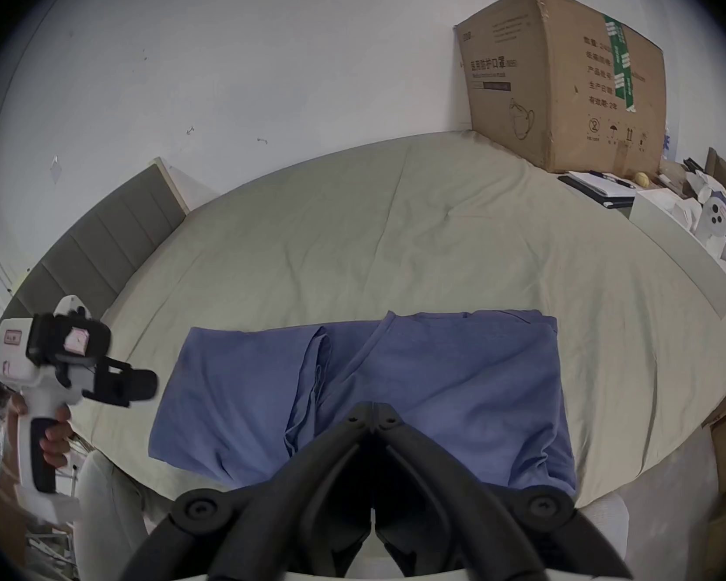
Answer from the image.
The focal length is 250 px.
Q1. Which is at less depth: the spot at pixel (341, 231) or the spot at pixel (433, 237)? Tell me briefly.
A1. Should be the spot at pixel (433, 237).

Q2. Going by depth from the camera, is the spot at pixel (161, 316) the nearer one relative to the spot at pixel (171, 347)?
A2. no

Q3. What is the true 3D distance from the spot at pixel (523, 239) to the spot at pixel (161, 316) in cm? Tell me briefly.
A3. Just about 68.2cm.

